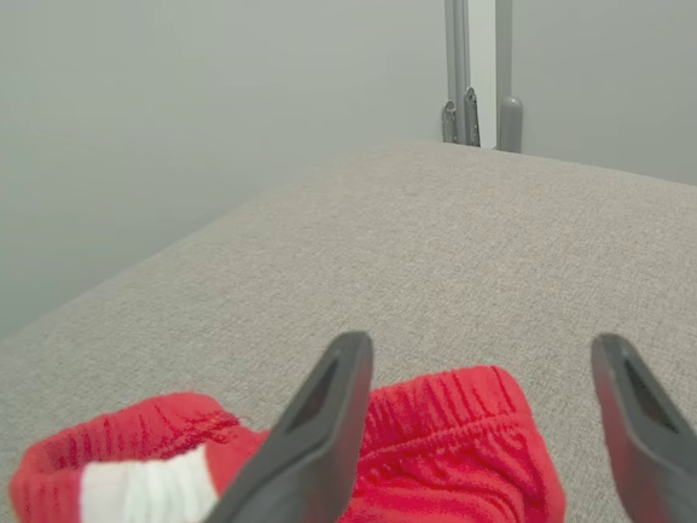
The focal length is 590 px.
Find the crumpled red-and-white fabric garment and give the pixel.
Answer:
[442,519]

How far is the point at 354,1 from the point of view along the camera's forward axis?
888mm

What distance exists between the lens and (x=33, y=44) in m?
0.631

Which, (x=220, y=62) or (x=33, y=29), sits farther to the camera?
(x=220, y=62)

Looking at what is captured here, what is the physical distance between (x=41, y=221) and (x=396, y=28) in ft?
1.870

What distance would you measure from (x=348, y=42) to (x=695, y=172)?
0.560 metres

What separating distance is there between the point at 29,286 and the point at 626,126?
0.820m

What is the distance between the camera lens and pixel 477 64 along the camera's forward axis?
106.9 cm

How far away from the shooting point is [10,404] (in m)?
0.326

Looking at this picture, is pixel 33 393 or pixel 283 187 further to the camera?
pixel 283 187

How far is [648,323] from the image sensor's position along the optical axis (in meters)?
0.299

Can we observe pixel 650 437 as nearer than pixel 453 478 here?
Yes

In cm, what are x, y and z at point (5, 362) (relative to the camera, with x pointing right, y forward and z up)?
(-18.2, 36.7, -5.7)

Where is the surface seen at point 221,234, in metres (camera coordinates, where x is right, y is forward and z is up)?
(-0.089, 0.473, 0.018)

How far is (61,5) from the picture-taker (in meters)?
0.639

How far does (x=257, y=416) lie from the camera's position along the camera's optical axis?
0.281 m

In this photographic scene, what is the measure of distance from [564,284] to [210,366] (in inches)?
7.85

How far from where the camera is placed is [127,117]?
71.0 cm
